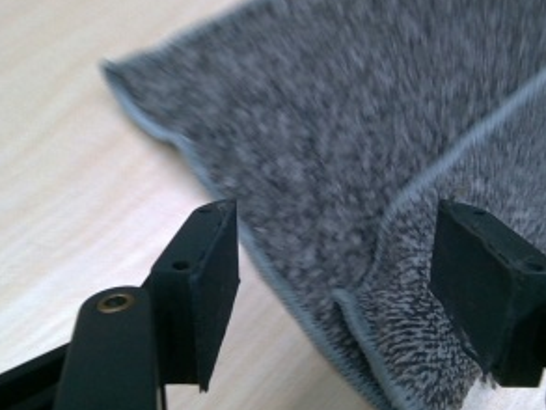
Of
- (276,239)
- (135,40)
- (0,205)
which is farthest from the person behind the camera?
(135,40)

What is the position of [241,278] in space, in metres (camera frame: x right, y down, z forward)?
(-0.012, 0.029, 0.157)

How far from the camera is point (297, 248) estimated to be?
0.16 meters

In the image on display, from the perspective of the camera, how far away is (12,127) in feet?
0.67

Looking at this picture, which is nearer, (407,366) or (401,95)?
(407,366)

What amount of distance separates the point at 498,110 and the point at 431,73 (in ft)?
0.12

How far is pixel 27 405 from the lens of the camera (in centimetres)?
6.3

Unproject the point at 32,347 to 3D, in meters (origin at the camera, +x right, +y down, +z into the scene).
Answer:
(-0.089, 0.053, 0.155)

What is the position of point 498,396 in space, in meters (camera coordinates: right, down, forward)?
(0.075, 0.063, 0.127)

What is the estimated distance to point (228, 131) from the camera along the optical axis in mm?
188

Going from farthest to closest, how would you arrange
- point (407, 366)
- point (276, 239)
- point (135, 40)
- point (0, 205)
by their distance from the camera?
point (135, 40), point (0, 205), point (276, 239), point (407, 366)

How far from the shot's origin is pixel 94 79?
0.21m

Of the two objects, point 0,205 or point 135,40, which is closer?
point 0,205

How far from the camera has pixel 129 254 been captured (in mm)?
167

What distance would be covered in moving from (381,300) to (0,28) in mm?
250

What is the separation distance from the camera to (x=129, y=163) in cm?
18.7

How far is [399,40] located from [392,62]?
0.053ft

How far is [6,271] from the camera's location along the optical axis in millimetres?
170

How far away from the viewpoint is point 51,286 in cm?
16.5

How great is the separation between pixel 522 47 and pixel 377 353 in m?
0.17

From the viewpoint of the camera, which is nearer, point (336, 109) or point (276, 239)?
point (276, 239)

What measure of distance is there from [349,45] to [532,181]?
108 millimetres

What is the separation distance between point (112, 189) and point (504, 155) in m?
0.17
